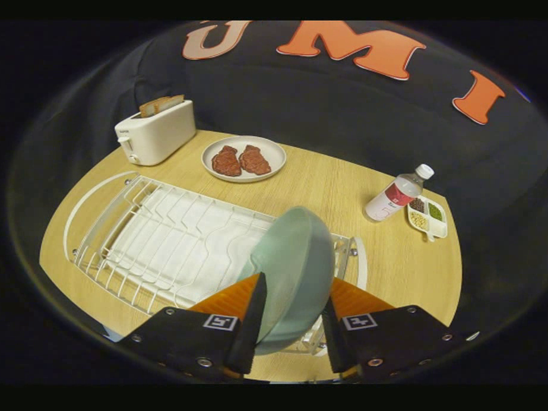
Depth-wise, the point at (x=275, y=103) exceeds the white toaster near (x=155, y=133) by 127mm.
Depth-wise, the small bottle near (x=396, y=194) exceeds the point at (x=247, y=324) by 236mm.
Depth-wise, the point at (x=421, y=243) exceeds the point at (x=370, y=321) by 326mm.
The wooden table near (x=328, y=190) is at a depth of 456mm.
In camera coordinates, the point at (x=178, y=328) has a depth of 62mm.
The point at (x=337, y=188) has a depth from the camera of 463mm.
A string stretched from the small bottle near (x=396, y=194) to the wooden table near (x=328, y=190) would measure 174mm.
